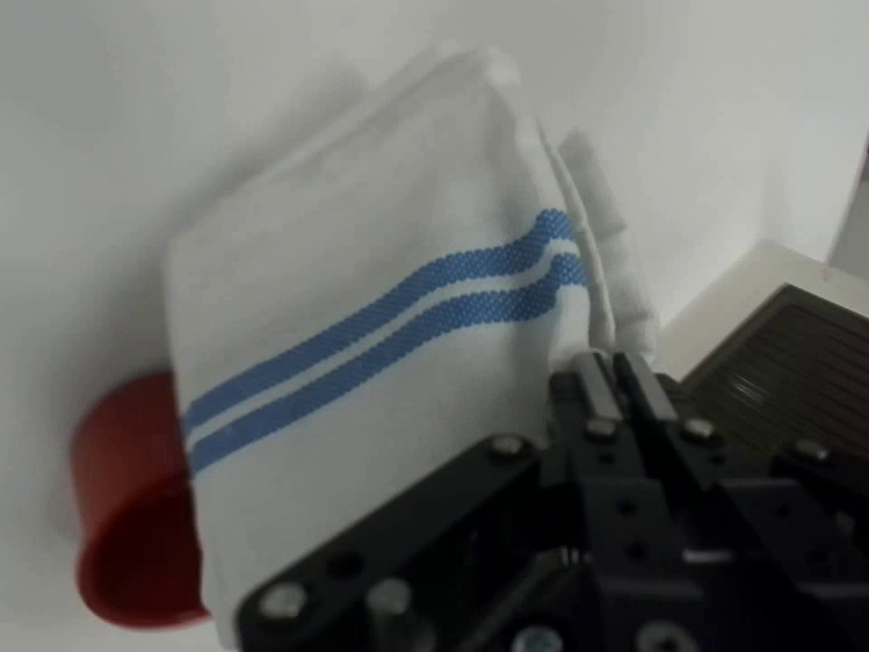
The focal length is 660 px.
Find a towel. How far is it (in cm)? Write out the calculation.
Position in the image: (410, 268)
Opposite edges: (185, 447), (598, 165)
Span in pixels = √((598 - 185)² + (447 - 165)²) = 500 px
Real span ≈ 13.8 cm
Depth = focal length × real span / span in pixels = 660 × 13.8 / 500 = 18.2 cm
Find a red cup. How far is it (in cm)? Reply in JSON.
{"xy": [137, 573], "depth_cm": 29.3}
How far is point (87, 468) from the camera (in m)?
0.268
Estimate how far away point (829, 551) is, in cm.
9.0
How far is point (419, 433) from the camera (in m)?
0.172
